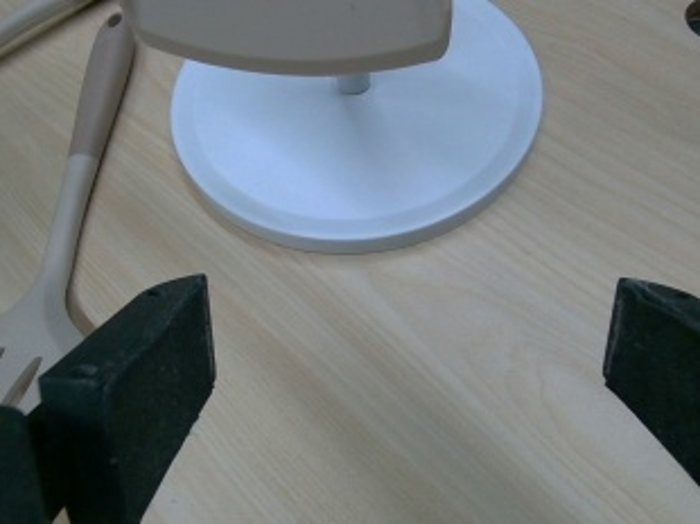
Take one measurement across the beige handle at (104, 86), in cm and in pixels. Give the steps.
Actual size ~ 2.2 cm
Endpoints: (83, 81), (120, 90)
Size in pixels = sqrt((120 - 83)**2 + (90 - 81)**2) = 38 px
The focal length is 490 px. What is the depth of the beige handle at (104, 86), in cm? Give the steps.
Depth = focal length * actual size / size in pixels = 490 * 2.2 / 38 = 28.4 cm
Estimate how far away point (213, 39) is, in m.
0.18
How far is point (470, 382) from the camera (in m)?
0.21
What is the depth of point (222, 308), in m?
0.23
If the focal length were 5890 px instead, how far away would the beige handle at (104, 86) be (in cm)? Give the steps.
Depth = focal length * actual size / size in pixels = 5890 * 2.2 / 38 = 341.0 cm
